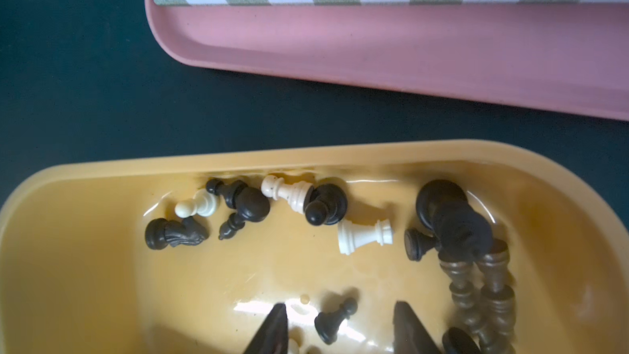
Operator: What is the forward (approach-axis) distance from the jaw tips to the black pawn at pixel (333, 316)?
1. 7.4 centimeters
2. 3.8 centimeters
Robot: 2
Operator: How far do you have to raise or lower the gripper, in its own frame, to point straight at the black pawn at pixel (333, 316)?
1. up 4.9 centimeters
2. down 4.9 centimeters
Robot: 2
